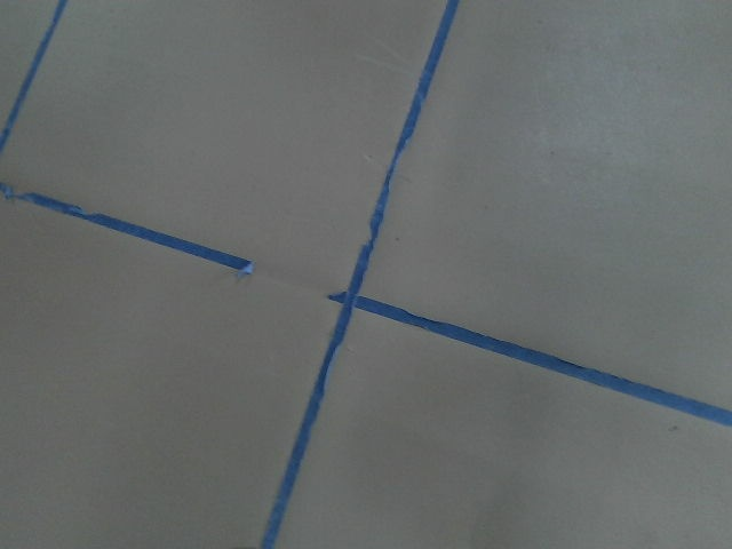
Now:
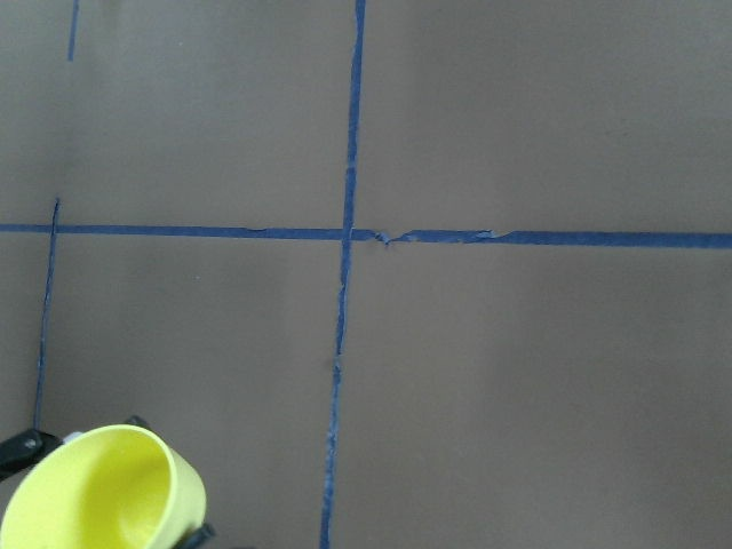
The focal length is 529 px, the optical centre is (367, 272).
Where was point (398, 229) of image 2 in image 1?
[23, 188]
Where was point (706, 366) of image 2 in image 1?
[175, 343]
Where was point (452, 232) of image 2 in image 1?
[57, 202]
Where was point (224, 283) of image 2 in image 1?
out of view
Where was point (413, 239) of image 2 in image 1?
[30, 200]
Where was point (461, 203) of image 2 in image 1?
[71, 181]
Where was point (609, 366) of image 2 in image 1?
[118, 330]
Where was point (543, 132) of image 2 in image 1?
[142, 145]
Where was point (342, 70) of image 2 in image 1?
[32, 50]
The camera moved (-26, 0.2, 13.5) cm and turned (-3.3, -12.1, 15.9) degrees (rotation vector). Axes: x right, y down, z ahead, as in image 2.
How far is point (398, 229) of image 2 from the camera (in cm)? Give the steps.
Same point in image 1: (23, 188)
Lens distortion: small
With the camera's turn undone = (23, 188) rotated by (3.3, 12.1, -15.9) degrees = (150, 241)
Parallax in x = 150 - 398 = -248 px
Pixels from centre = 150 - 367 = -217 px
Depth = (focal length * move right - pixels from centre * move ahead) / parallax = (529 * (-26) - (-217) * 13.5) / (-248) = (-13754 - (-2929.5)) / (-248) = -10824.5 / (-248) = 43.6 cm
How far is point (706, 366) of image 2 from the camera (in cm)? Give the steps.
Same point in image 1: (175, 343)
Lens distortion: small
With the camera's turn undone = (175, 343) rotated by (3.3, 12.1, -15.9) degrees = (315, 342)
Parallax in x = 315 - 706 = -391 px
Pixels from centre = 315 - 367 = -52 px
Depth = (focal length * move right - pixels from centre * move ahead) / parallax = (529 * (-26) - (-52) * 13.5) / (-391) = (-13754 - (-702)) / (-391) = -13052 / (-391) = 33.4 cm
